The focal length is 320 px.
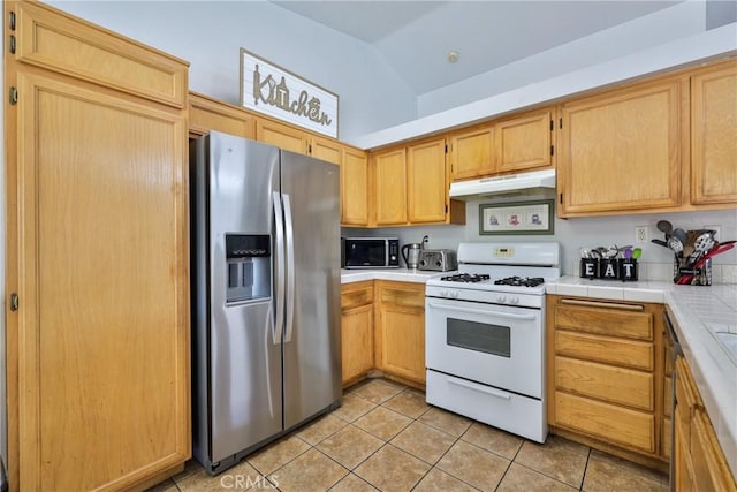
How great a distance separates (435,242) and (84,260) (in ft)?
8.39

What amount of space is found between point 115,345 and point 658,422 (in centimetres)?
262

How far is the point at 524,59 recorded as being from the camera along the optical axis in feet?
9.86

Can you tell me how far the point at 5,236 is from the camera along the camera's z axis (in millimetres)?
1189

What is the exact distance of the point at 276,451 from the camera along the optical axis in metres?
1.84

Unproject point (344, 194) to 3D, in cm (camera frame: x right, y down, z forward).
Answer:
(-22, -48, 295)

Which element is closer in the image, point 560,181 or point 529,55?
point 560,181

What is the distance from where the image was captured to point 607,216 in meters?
2.16

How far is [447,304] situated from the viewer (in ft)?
7.29

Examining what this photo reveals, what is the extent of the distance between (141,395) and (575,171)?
2767mm

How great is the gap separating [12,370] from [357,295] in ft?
6.17

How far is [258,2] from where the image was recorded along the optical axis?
2.62m

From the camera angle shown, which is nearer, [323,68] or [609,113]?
[609,113]

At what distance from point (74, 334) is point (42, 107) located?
2.88 feet

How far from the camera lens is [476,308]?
209 cm

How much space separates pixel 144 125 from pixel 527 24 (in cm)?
301

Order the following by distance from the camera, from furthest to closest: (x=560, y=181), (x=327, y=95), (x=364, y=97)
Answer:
1. (x=364, y=97)
2. (x=327, y=95)
3. (x=560, y=181)

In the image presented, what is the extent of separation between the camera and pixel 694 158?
177 centimetres

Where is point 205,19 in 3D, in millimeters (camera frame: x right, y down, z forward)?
(-1181, -1644, 2314)

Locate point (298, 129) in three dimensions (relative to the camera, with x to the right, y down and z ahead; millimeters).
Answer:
(-555, -927, 2545)

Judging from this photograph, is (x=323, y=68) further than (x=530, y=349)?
Yes

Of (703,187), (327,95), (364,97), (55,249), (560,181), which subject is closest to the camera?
(55,249)

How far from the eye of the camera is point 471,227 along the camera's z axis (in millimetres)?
2863
